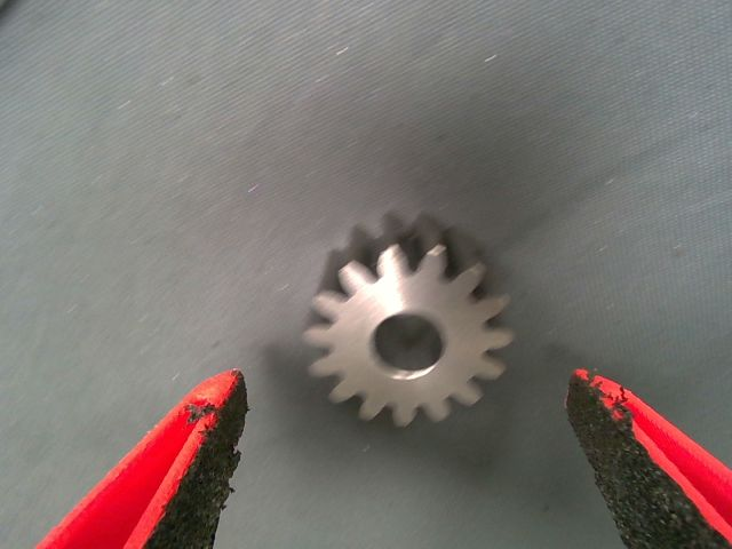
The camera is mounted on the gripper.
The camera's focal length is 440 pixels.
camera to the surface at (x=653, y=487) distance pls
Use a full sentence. Judging by eye, the surface at (x=653, y=487) is 6.8 cm from the camera.
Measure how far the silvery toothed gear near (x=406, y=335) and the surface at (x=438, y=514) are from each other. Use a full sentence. A straight line from the silvery toothed gear near (x=406, y=335) to the surface at (x=438, y=514) would be 7.1 cm long.
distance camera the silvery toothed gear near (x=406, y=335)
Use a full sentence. The photo places the silvery toothed gear near (x=406, y=335) at a depth of 11.4 cm.
